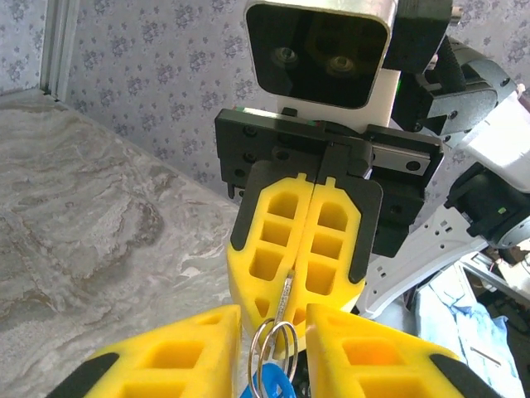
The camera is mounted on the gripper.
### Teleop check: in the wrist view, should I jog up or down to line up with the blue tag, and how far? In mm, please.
down 26

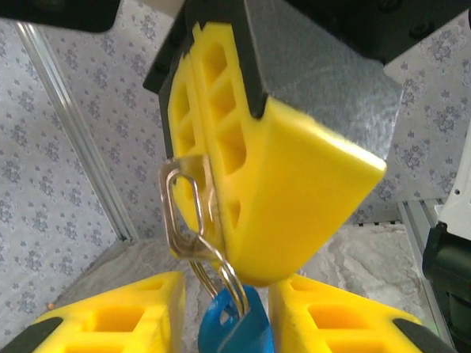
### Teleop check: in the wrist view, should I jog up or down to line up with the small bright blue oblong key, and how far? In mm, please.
down 6

